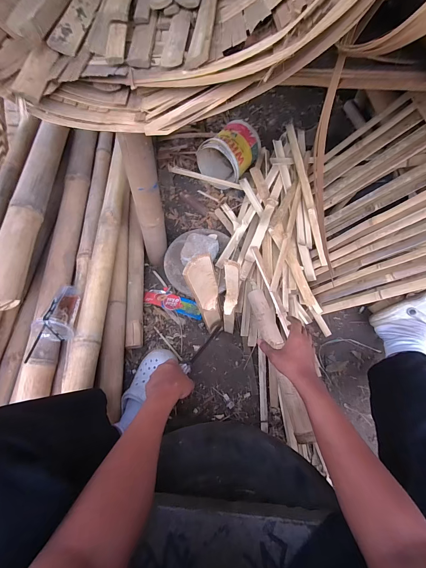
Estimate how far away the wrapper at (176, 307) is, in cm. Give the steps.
Edges: (144, 293), (200, 313)
Real span ≈ 19.7 cm
Apparent span = √((200 − 144)² + (313 − 293)²) = 59 px
Focal length ≈ 270 px
Depth = focal length × real span / apparent span = 270 × 19.7 / 59 = 90.2 cm
